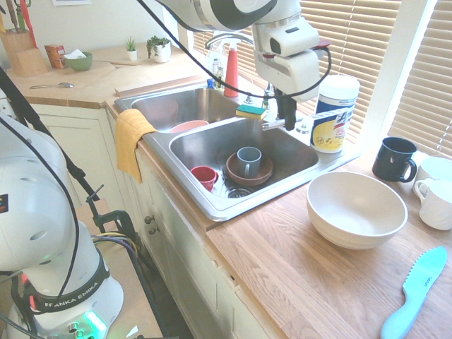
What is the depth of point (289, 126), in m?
0.59
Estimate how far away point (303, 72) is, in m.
0.44
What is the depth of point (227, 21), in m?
0.39
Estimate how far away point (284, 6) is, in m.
0.44
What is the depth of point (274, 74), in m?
0.53
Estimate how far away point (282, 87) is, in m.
0.52
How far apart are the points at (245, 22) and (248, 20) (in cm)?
0.6
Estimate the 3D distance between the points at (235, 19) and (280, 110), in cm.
23.6
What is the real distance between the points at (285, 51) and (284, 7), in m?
0.07
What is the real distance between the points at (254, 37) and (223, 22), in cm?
10.7
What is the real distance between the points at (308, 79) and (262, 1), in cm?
13.5
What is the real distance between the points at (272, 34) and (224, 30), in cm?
8.0
